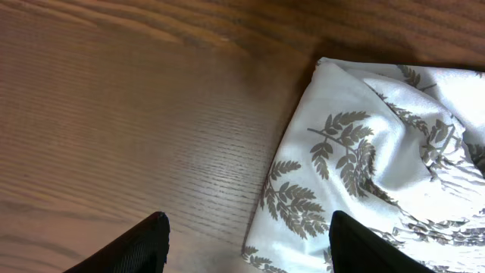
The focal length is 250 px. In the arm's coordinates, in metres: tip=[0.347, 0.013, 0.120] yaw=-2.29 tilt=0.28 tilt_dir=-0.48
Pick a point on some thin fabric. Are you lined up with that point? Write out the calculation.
Thin fabric: at (380, 159)
Spot straight below the gripper: (252, 149)
Error right in the image ~ 0.082 m
Error up in the image ~ 0.009 m (as if seen from straight overhead; perspective puts the point's pixel below the landing spot)
Image right, in the arm's axes = (cos(yaw), sin(yaw)) = (cos(-2.29), sin(-2.29)) = (-0.659, -0.752)
Image up, in the arm's axes = (-sin(yaw), cos(yaw)) = (0.752, -0.659)
Move = error right * image right + error up * image up = 0.082 * (-0.659, -0.752) + 0.009 * (0.752, -0.659) = (-0.047, -0.068) m
Goal = tip + move = (0.347, 0.013) + (-0.047, -0.068) = (0.300, -0.055) m
Length of the move = sqrt((-0.047)**2 + (-0.068)**2) = 0.083 m
Lined up (within 0.02 m)? 0.083 >= 0.02, so no
